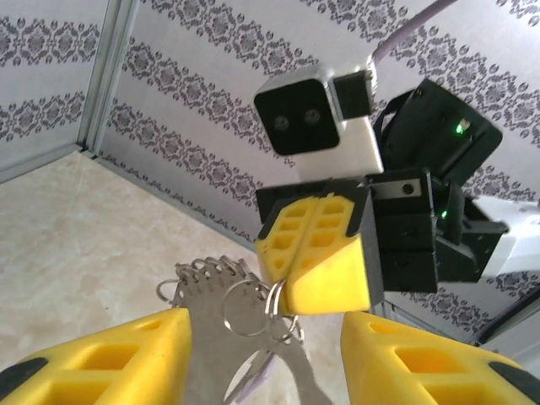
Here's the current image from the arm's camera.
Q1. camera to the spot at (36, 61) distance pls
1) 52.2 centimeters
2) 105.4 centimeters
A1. 1

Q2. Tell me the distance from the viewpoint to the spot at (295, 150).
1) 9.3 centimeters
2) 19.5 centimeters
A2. 2

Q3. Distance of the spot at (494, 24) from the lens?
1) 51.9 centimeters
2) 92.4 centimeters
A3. 1

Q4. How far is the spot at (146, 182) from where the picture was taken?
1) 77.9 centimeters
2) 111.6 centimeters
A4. 1

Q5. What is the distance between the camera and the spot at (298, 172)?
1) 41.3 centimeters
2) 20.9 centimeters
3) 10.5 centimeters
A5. 2

